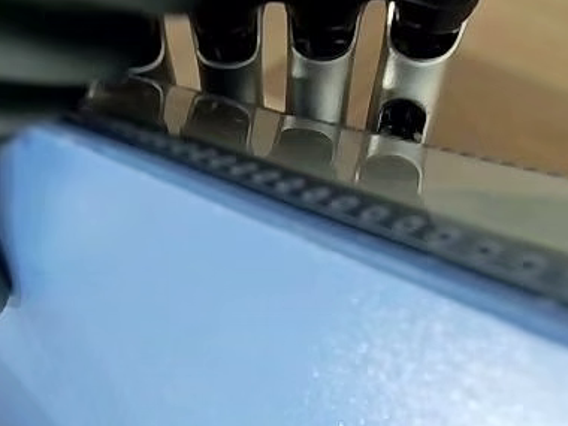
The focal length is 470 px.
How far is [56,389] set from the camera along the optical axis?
0.298 feet

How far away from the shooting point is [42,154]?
63 millimetres

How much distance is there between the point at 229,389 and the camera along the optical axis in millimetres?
61

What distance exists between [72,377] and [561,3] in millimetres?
664

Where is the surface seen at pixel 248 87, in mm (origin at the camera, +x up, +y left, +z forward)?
(33, 9, 127)

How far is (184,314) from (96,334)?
0.024 metres

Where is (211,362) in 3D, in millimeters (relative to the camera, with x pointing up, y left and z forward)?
(-20, 10, 61)

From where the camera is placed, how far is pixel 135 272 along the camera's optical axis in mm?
63

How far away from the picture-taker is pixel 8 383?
0.350 ft

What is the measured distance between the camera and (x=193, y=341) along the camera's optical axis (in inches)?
2.43

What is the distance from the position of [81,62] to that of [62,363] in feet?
0.205

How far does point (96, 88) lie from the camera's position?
2.77 inches

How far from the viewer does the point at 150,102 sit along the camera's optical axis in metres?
0.071

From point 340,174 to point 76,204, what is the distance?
0.119ft

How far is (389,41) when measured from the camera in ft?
0.362

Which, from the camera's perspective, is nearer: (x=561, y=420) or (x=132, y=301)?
(x=561, y=420)

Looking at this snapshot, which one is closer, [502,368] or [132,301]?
[502,368]

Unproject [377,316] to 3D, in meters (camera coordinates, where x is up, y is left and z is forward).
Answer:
(-0.010, -0.009, 0.046)
